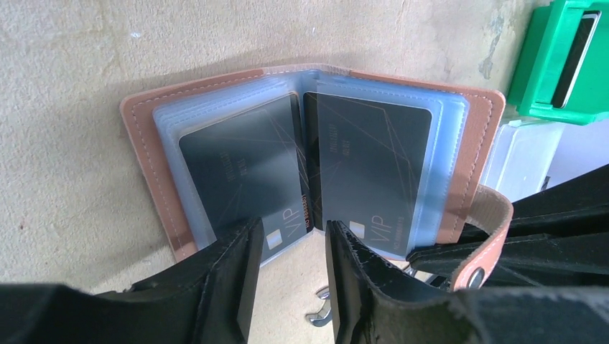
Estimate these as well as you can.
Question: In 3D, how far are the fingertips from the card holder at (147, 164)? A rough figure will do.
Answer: Distance is 0.07 meters.

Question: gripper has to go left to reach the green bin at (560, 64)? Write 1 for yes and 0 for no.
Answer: 0

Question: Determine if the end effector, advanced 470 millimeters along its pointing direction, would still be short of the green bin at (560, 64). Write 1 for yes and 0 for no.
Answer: 0

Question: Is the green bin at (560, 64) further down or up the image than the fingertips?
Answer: In the image, the green bin at (560, 64) appears further up.

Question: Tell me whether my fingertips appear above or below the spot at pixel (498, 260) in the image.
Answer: The fingertips appear above the spot at pixel (498, 260) in the image.

